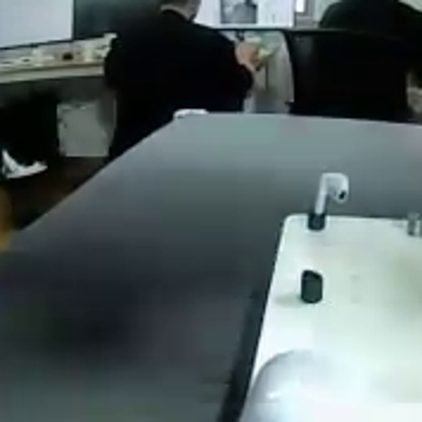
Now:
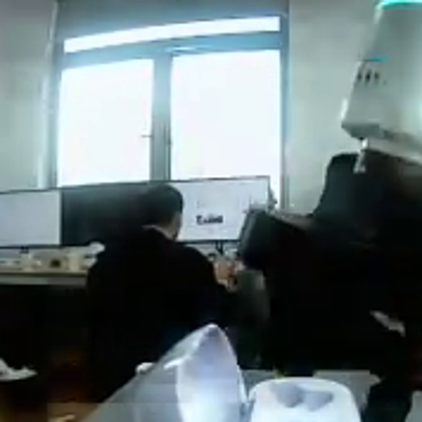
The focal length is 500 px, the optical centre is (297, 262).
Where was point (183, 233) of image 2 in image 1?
[201, 17]
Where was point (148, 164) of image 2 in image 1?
out of view
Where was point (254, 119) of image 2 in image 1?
out of view
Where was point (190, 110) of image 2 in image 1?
out of view
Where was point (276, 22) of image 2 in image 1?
out of view
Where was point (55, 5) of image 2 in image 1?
out of view
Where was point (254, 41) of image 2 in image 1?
out of view
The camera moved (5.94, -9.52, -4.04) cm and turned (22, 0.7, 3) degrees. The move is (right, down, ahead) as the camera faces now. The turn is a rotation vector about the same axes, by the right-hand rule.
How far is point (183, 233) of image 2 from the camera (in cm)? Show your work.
Match in image 1: (201, 17)
Lens distortion: too large to triangulate
Estimated depth ≈ 242.0 cm
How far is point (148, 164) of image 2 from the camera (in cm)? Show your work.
Match in image 1: out of view, so can't triangulate
Estimated depth ≈ 299.0 cm
